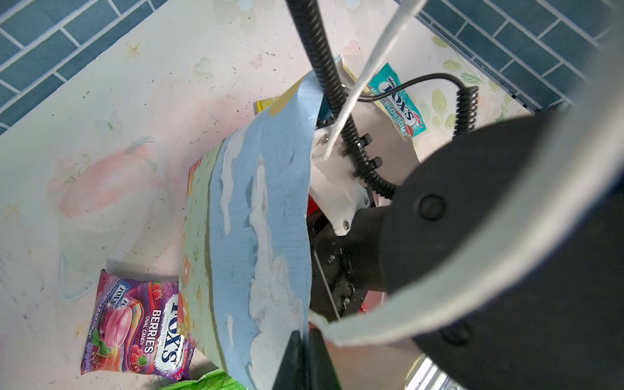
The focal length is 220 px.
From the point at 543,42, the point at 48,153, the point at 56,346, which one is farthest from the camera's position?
the point at 543,42

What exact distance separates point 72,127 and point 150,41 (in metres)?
0.205

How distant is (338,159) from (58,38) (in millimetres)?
562

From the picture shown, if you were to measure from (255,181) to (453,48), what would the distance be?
1.879 feet

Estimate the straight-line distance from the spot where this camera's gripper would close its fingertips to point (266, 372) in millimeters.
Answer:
43

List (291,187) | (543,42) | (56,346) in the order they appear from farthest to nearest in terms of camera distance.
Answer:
1. (543,42)
2. (56,346)
3. (291,187)

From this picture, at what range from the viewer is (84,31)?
1.306ft

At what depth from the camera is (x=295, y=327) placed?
0.095 m

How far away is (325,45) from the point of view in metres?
0.092

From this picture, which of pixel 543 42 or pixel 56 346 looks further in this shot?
pixel 543 42

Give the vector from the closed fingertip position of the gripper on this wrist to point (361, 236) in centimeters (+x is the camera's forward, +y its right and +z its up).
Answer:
(4.2, 3.7, 3.7)

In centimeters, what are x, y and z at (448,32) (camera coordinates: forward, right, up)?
(51.6, 34.3, 39.9)

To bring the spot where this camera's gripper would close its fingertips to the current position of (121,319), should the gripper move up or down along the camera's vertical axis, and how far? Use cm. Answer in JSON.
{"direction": "down", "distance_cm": 9.0}

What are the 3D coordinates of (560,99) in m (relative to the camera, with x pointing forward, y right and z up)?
(0.461, 0.539, 0.224)

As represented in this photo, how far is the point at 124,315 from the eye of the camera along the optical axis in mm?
313

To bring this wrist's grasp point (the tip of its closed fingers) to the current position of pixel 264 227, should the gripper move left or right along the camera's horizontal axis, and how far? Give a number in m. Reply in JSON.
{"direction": "left", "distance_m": 0.021}

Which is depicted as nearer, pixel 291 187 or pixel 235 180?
pixel 291 187

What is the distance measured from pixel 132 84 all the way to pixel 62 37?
0.387 feet

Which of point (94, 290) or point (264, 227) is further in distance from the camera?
point (94, 290)

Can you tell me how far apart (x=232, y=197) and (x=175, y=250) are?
27.2 centimetres

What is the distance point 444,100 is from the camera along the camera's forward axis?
0.443 m

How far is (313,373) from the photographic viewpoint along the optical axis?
0.069 metres

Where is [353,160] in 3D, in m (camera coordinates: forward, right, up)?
(0.137, 0.031, 0.031)

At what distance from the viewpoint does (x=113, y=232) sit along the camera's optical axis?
0.364 metres

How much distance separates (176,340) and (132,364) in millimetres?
62

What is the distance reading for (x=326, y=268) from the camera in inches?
5.21

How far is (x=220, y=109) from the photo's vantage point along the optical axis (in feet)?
1.347
